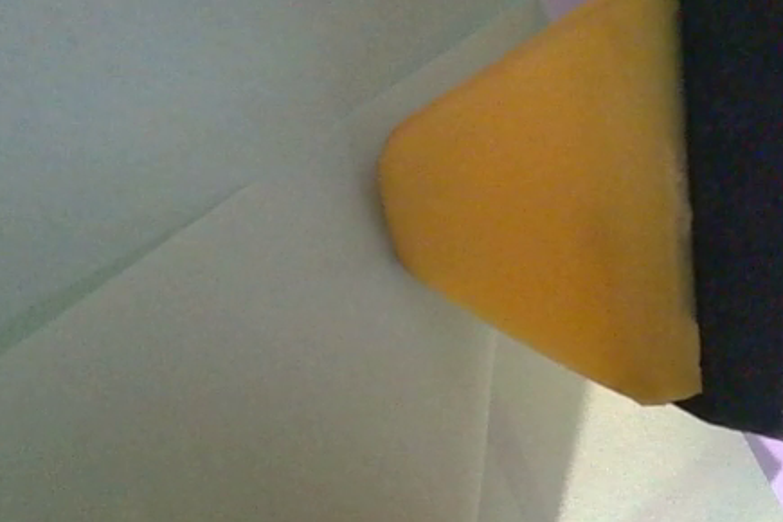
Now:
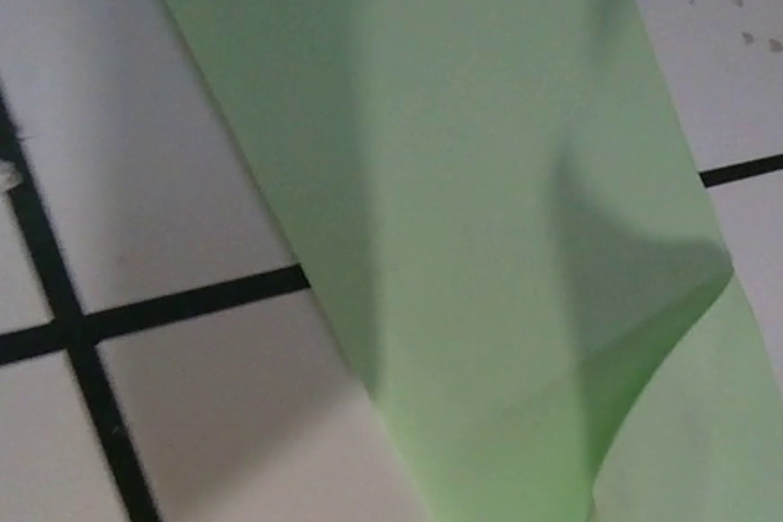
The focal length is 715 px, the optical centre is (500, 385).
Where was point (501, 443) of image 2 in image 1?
[11, 335]
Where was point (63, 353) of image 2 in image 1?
out of view
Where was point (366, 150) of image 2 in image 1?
out of view
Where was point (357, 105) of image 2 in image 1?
out of view
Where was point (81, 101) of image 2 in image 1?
out of view
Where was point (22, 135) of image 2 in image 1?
out of view
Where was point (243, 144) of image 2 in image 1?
out of view
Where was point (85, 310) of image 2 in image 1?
out of view
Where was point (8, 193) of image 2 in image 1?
out of view
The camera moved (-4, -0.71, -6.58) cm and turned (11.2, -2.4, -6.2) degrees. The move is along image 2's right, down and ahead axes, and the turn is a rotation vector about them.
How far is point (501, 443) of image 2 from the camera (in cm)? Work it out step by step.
In image 1: (11, 335)
Lens distortion: small
With the camera's turn undone = (11, 335) rotated by (-11.2, 2.4, 6.2) degrees = (55, 425)
Parallax in x = 55 - 501 = -446 px
Pixels from centre = 55 - 500 = -445 px
Depth = (focal length * move right - pixels from centre * move ahead) / parallax = (715 * (-4) - (-445) * (-6.58)) / (-446) = (-2860 - 2928.1) / (-446) = -5788.1 / (-446) = 13.0 cm
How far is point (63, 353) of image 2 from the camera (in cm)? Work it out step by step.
In image 1: out of view, so can't triangulate
Estimated depth ≈ 9.1 cm
